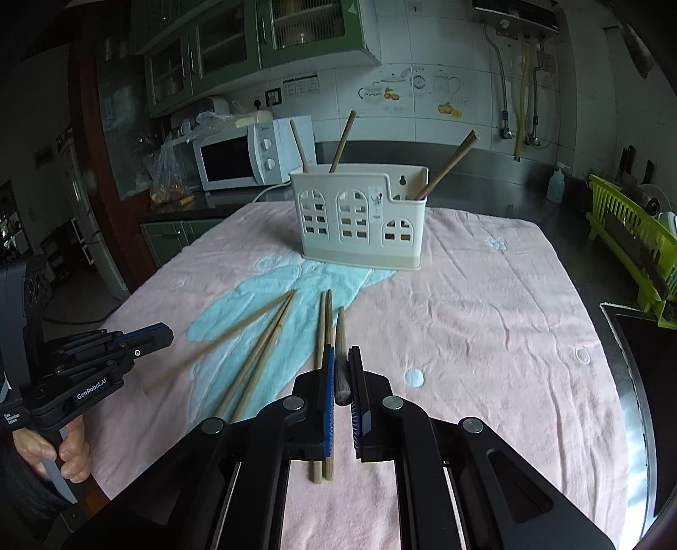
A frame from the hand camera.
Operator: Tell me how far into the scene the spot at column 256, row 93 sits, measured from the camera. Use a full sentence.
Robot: The spot at column 256, row 93 has a depth from the camera of 965 millimetres.
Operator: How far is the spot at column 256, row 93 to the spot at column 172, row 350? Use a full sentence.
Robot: distance from the spot at column 256, row 93 to the spot at column 172, row 350 is roughly 1247 millimetres
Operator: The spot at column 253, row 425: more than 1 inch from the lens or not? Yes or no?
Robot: yes
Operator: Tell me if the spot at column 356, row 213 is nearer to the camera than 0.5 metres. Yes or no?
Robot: yes
